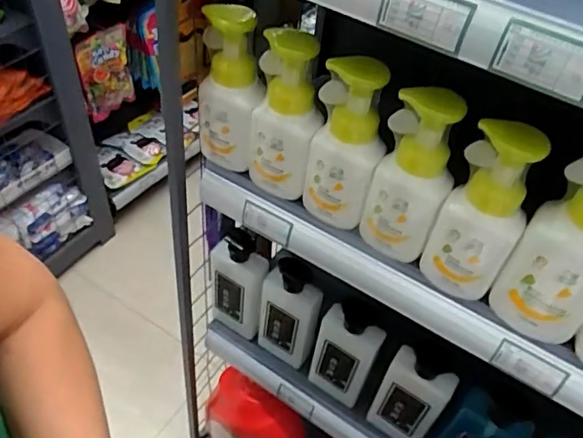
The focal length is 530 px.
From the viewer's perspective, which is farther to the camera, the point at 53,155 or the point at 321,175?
the point at 53,155

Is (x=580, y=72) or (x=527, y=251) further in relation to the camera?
(x=527, y=251)

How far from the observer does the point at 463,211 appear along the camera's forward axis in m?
0.494

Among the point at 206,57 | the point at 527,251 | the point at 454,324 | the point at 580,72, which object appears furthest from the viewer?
the point at 206,57

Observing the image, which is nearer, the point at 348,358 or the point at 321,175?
the point at 321,175

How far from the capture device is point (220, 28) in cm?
54.2

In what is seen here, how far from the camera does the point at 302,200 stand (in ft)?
1.972

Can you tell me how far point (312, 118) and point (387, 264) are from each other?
17.6 centimetres

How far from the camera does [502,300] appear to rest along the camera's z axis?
1.698 feet

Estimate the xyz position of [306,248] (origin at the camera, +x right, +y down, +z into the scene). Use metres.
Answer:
(0.017, 0.034, 0.607)

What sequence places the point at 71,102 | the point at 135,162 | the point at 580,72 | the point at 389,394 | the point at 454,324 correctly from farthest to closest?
the point at 135,162 → the point at 71,102 → the point at 389,394 → the point at 454,324 → the point at 580,72

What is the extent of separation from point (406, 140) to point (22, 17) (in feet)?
3.287

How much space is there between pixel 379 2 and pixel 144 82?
4.587 ft

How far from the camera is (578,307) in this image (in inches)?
18.71

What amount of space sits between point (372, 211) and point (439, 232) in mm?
71

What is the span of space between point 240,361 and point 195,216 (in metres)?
0.278

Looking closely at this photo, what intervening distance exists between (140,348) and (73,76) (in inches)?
30.08

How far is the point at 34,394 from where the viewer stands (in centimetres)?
32.8

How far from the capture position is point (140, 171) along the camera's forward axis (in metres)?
1.674

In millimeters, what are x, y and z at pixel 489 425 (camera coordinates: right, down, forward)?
(243, 252, 652)

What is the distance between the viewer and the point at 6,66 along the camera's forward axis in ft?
3.780

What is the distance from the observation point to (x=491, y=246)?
19.15 inches

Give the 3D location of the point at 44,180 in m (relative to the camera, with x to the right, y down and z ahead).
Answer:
(-0.642, -0.099, 1.385)
